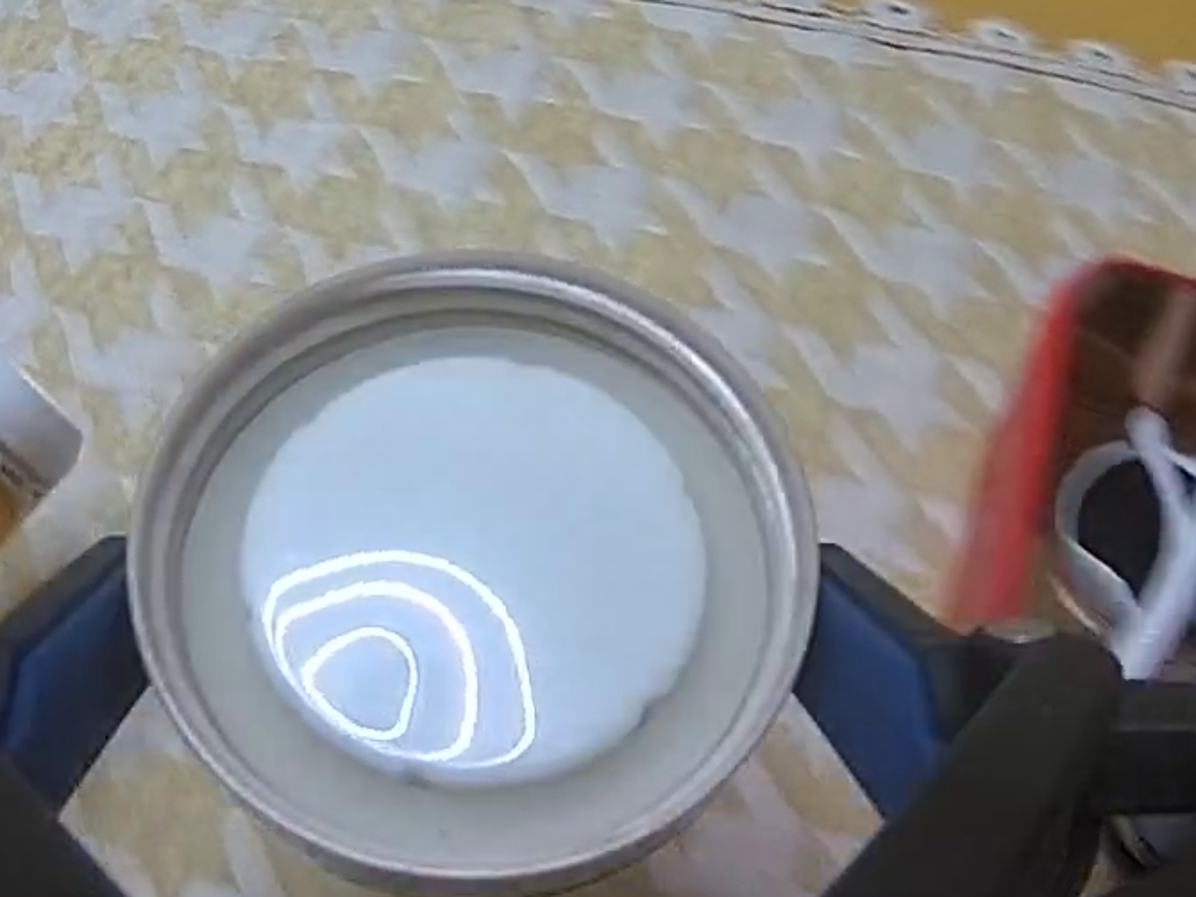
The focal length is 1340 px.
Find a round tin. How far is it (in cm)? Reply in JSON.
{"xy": [392, 829], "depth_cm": 11.5}
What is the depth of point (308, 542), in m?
0.131
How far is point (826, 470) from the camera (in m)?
0.306
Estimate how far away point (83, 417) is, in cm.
32.4
